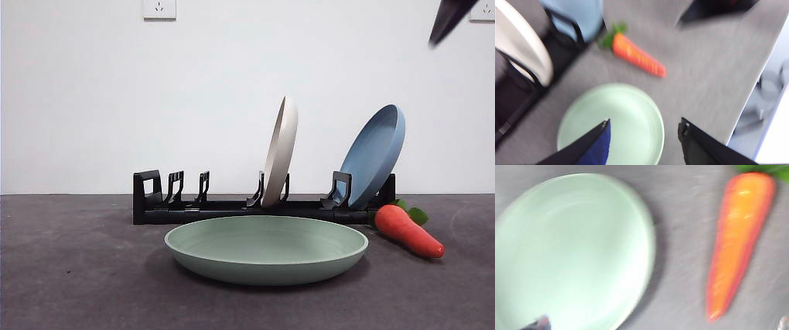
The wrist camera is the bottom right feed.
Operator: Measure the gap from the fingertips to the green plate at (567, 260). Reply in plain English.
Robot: The distance from the fingertips to the green plate at (567, 260) is 26.5 centimeters.
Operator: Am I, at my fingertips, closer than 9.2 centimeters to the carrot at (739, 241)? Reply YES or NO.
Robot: NO
